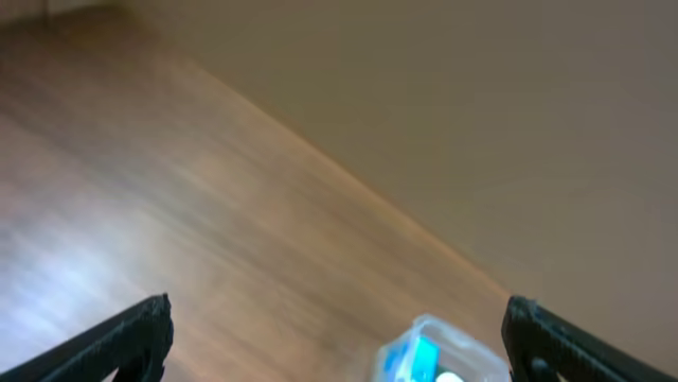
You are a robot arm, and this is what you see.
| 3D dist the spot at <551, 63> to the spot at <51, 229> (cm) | 58.7 |
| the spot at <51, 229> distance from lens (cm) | 36.4 |
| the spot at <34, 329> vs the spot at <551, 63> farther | spot at <551, 63> |
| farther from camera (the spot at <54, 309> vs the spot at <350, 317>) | spot at <350, 317> |
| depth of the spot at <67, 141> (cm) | 42.5 |
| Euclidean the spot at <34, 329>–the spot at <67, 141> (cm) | 22.8 |
